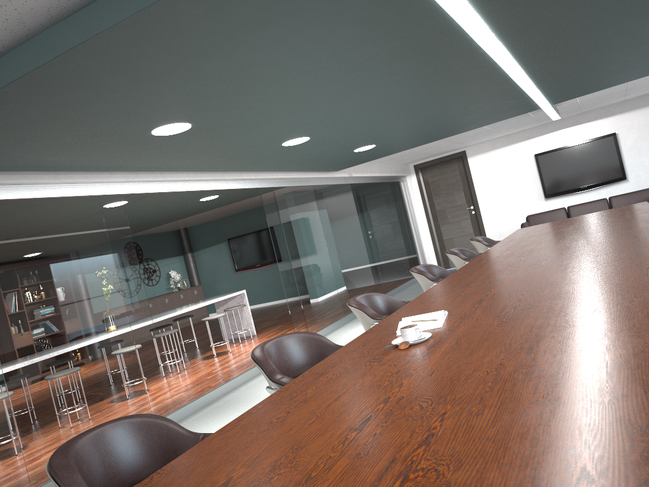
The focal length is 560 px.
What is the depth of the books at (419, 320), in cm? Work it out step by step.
Edge pixels: (397, 327), (446, 317)
Actual span: about 20.1 cm
Span in pixels = sqrt((446 - 397)^2 + (327 - 317)^2) = 50 px
Depth = focal length * actual span / span in pixels = 560 * 20.1 / 50 = 225.1 cm
